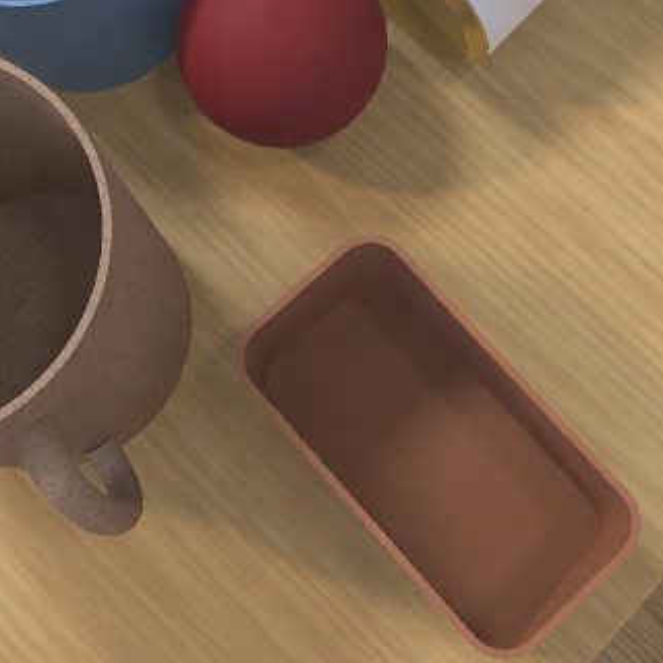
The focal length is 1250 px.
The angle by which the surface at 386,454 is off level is 0°.
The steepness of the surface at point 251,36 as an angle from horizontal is 22°.
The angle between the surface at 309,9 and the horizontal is 21°.
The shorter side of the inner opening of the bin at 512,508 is 0.054 m.
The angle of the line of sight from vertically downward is 9°.
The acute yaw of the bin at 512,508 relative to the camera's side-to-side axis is 48°.
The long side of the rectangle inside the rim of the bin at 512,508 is 0.110 m.
